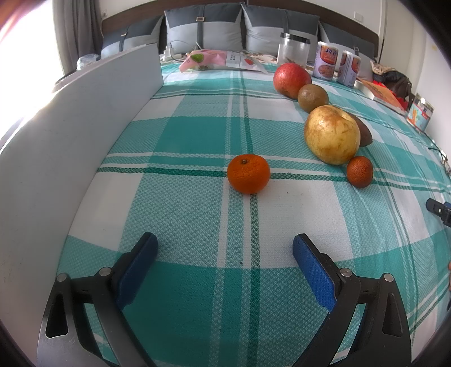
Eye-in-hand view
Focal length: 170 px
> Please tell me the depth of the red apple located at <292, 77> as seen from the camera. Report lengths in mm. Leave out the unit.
220
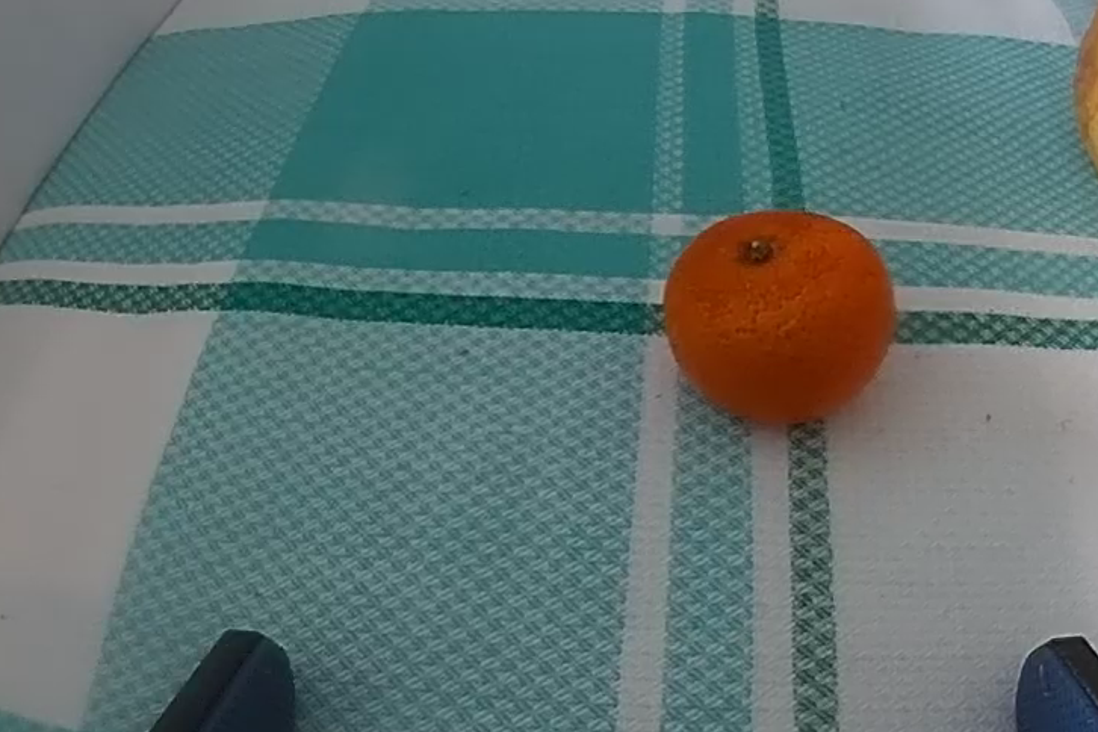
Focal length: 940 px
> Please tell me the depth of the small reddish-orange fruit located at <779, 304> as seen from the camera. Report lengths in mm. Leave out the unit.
126
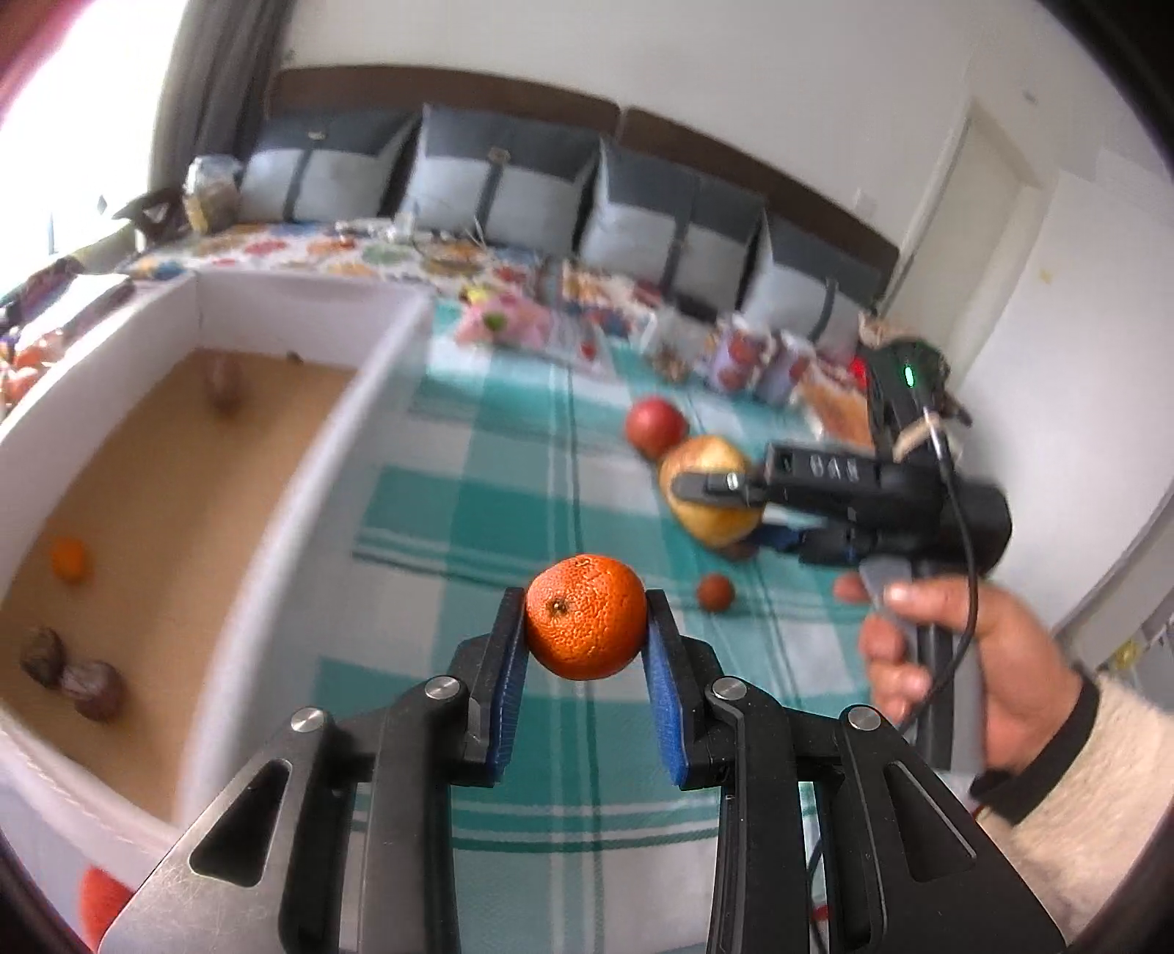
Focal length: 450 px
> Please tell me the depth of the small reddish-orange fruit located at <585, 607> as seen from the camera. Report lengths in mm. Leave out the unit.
105
